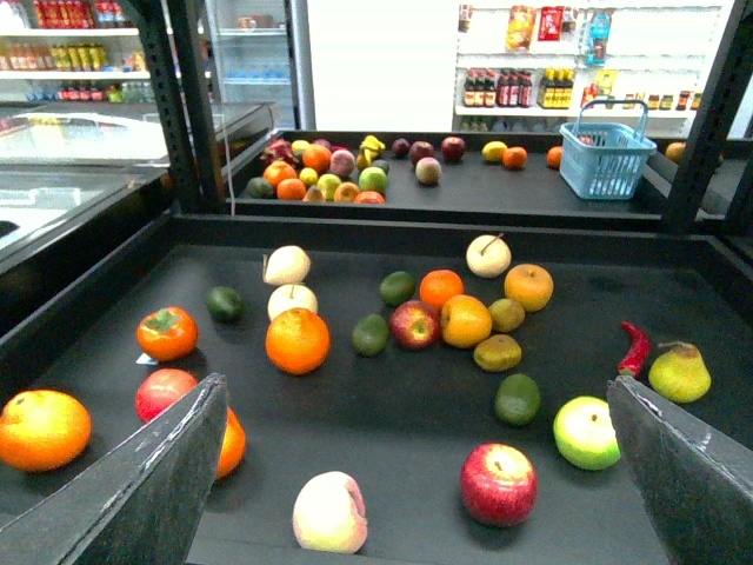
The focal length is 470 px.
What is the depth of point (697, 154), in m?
0.978
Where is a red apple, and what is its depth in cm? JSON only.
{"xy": [498, 476], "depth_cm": 49.5}
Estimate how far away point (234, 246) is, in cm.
108.5
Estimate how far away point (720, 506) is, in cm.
7.2
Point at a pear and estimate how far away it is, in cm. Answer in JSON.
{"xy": [678, 376], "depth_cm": 67.1}
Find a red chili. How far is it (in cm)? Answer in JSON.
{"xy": [631, 364], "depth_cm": 73.4}
